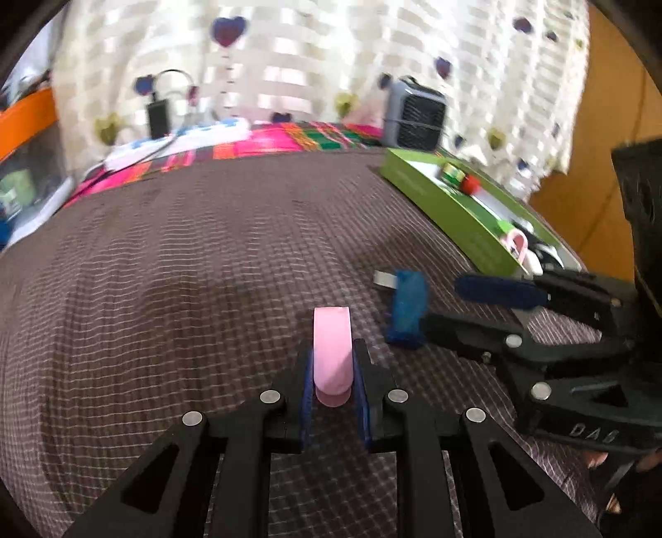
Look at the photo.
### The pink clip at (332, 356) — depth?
108 millimetres.

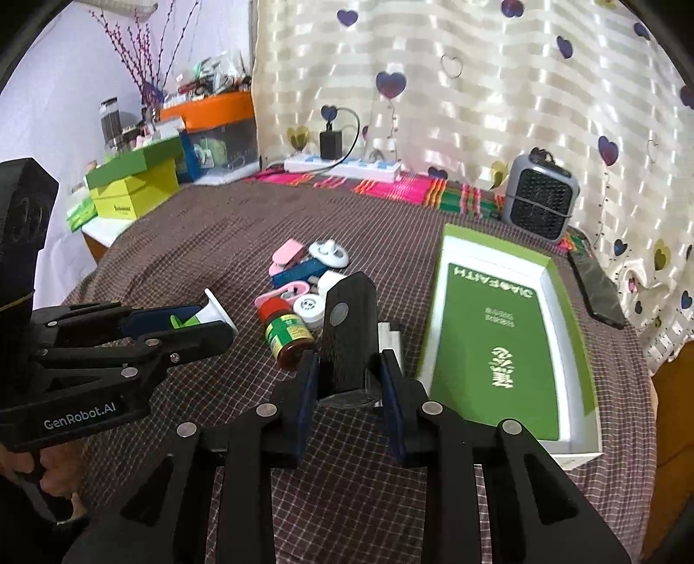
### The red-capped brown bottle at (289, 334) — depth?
176 millimetres.

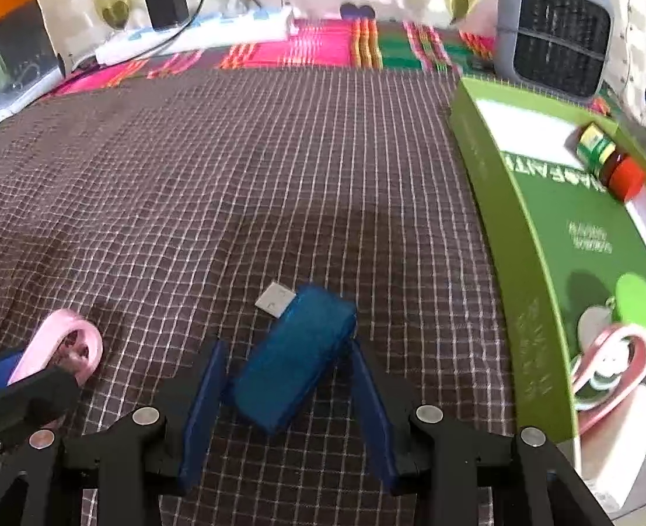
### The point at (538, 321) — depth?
104 millimetres.

